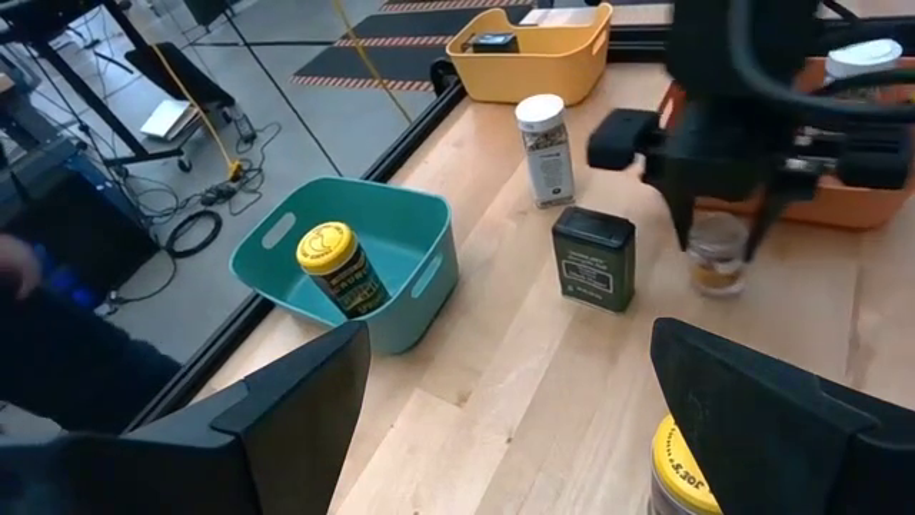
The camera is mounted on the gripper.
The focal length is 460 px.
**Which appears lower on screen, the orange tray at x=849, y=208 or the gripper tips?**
The gripper tips

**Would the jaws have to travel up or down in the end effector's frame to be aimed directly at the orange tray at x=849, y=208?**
Down

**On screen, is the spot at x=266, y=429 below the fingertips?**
Yes

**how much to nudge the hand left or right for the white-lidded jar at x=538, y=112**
Right by 5.9 centimetres

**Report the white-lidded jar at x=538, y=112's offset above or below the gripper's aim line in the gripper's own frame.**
Up by 4.0 centimetres

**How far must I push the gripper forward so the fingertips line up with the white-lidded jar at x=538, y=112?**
35.0 centimetres

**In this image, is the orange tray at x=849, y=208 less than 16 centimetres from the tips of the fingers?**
No

